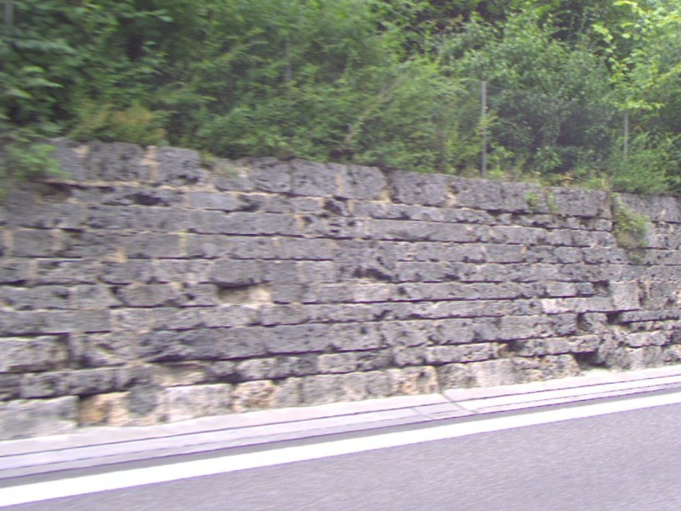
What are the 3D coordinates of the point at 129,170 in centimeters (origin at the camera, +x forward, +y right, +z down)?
(582, -179, -69)

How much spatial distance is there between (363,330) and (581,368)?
3031mm

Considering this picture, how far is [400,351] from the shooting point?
6728 mm

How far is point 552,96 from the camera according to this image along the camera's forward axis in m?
8.98

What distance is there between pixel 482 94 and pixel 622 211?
2485mm

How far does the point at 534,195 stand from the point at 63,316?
5.45 meters

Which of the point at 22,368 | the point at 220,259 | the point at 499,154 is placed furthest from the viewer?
the point at 499,154

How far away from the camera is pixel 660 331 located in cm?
875

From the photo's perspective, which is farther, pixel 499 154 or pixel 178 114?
pixel 499 154

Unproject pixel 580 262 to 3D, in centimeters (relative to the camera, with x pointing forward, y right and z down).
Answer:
(835, 302, 9)

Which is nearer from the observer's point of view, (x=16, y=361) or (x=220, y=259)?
(x=16, y=361)

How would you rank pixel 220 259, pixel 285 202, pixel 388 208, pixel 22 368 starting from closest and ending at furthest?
1. pixel 22 368
2. pixel 220 259
3. pixel 285 202
4. pixel 388 208

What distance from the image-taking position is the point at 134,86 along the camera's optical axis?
6083 millimetres

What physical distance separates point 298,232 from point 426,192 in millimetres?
1709

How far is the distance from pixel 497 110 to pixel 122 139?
527cm

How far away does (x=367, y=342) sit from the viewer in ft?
21.6

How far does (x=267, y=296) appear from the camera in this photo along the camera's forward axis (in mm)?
6139

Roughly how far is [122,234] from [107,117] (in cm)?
103

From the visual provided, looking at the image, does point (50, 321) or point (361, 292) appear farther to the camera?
point (361, 292)

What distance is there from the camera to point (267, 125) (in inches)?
266

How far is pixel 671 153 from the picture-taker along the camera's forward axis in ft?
31.6

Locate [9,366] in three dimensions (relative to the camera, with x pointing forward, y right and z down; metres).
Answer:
(5.12, -2.44, 0.79)

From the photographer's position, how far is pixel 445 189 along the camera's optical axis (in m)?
7.53
